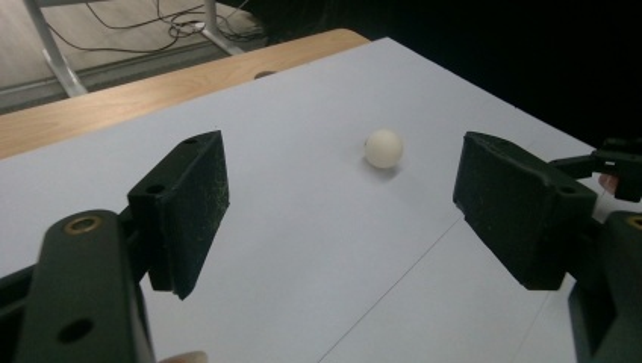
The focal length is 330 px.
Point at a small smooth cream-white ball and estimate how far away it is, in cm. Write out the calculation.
Pixel: (383, 144)
Edge pixels: (383, 129), (383, 167)
Size in pixels = 167 - 129 = 38 px
Real size ~ 3.8 cm
Depth = focal length * real size / size in pixels = 330 * 3.8 / 38 = 33.0 cm
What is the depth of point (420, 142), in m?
0.39
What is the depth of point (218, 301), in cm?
22.5
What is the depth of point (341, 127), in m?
0.39
